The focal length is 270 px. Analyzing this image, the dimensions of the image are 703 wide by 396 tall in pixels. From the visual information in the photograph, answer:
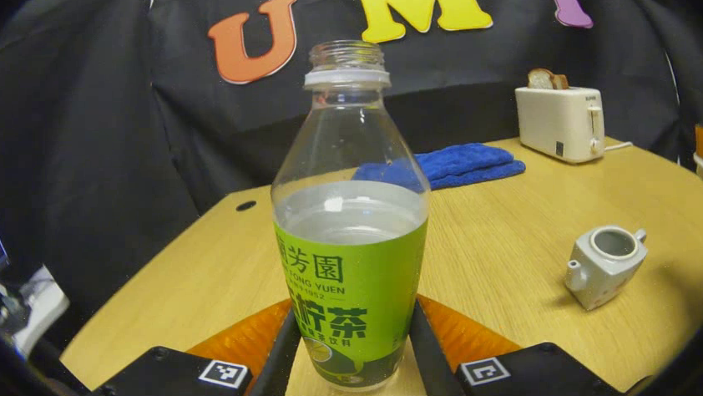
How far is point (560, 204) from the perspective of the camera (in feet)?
0.865

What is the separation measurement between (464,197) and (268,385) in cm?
34.4

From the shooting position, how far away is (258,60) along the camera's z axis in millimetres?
547

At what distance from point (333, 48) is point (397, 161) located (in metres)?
0.054

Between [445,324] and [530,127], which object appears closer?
[445,324]

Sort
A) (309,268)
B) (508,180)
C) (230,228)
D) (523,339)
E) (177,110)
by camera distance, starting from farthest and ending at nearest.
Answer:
(177,110)
(230,228)
(508,180)
(523,339)
(309,268)

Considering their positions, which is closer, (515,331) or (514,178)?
(515,331)

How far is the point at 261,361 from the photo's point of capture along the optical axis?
8.1cm

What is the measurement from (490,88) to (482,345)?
0.588 metres

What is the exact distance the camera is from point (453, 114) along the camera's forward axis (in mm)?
525

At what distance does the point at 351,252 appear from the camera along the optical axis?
8.7 centimetres

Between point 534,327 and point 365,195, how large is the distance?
169mm

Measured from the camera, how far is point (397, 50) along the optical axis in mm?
480

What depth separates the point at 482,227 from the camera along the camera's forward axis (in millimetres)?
274

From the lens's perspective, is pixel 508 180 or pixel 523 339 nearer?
pixel 523 339

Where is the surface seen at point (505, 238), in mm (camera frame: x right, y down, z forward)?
(161, 49, 243)

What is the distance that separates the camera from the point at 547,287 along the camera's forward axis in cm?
16.2

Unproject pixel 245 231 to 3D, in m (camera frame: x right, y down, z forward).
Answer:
(-0.179, 0.066, 0.425)

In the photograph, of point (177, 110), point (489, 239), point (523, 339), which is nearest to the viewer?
point (523, 339)

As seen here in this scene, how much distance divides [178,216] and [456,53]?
36.29 inches

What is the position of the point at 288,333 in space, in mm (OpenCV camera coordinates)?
(-30, 73, 109)

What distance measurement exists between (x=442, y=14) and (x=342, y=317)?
2.093ft

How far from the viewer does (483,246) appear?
0.242m
